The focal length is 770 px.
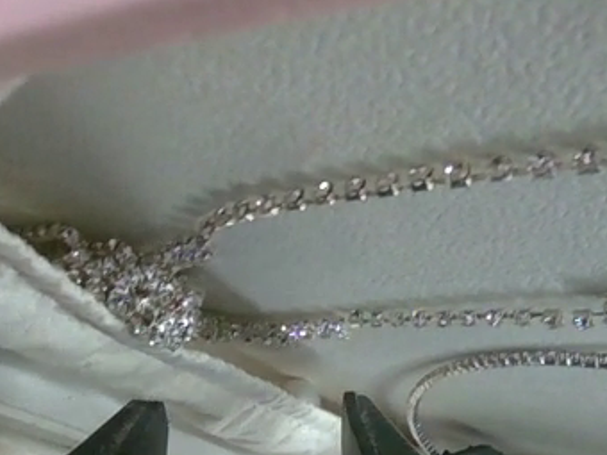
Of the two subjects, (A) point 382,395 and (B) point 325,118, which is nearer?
(B) point 325,118

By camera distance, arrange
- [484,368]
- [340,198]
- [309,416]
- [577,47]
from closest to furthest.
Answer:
1. [577,47]
2. [340,198]
3. [484,368]
4. [309,416]

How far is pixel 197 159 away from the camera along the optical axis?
8.7 centimetres

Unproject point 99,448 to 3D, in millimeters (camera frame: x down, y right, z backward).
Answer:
(32, -29, -108)

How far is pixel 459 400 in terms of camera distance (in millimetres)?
163

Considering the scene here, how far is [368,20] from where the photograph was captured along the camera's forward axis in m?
0.063

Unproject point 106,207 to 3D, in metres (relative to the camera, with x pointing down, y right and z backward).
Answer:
(-0.002, -0.026, -0.103)

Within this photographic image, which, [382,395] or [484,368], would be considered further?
[382,395]

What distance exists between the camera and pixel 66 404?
16.8cm

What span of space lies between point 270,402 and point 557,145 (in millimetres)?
96

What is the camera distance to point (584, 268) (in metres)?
0.096

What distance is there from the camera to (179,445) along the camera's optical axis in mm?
200

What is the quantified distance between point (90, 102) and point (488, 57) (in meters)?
0.040

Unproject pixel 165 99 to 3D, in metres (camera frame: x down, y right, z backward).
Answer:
(-0.012, -0.014, -0.077)

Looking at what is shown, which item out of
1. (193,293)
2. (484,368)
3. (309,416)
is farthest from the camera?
(309,416)

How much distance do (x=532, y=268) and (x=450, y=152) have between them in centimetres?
2.8

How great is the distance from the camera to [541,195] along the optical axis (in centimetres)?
8.2

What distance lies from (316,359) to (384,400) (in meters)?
0.026

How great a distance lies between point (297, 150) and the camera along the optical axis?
82 millimetres

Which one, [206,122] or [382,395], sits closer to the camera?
[206,122]

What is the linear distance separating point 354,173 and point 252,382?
2.75 inches

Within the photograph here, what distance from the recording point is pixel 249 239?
0.104 metres
